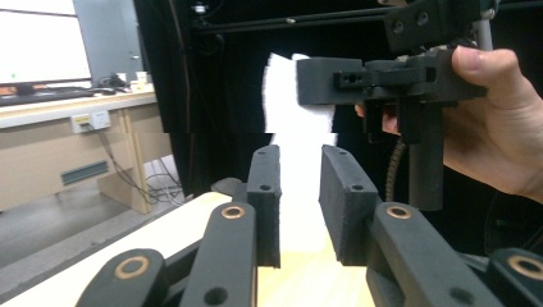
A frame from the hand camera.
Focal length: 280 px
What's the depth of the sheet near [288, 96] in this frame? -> 15.5 centimetres
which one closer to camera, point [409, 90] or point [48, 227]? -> point [409, 90]
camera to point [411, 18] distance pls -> 19.5 centimetres
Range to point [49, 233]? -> 152.4 centimetres
